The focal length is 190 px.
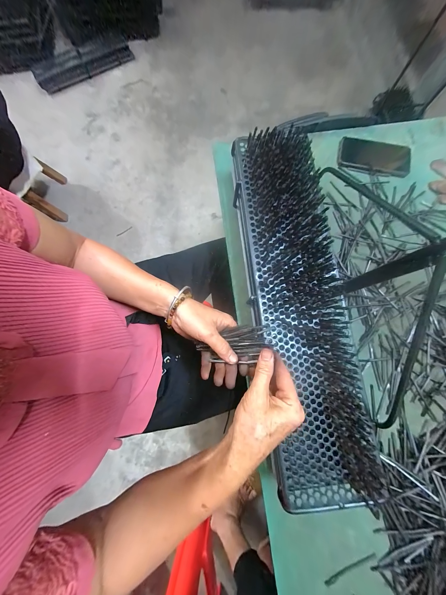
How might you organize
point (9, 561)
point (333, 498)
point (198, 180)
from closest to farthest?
point (9, 561) < point (333, 498) < point (198, 180)

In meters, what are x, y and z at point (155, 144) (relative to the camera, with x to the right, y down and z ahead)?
(-0.425, -0.966, 1.218)

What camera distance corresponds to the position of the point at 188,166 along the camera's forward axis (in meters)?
1.18

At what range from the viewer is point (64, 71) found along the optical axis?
137.3cm

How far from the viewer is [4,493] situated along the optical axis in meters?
0.14

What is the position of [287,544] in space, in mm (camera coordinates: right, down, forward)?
(111, 427, 333)

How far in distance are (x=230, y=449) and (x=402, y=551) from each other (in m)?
0.41

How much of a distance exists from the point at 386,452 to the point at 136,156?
1.69m

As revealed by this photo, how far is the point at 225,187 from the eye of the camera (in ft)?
1.47

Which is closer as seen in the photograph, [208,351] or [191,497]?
[191,497]

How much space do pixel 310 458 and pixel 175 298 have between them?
297 mm

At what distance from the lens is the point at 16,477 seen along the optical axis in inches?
5.90

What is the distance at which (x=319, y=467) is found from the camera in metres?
0.27

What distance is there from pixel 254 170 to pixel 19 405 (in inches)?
17.45

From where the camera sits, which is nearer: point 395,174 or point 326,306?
point 326,306

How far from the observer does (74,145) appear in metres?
1.24

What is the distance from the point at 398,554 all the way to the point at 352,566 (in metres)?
0.08

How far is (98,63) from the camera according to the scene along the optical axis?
1.37m

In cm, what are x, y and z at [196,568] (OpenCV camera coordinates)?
(-9.7, 97.7, 69.6)

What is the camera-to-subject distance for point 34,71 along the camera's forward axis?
4.446 ft

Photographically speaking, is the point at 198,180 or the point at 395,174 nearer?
the point at 395,174

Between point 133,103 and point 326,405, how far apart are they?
6.188ft

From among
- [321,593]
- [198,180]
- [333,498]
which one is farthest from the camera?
[198,180]
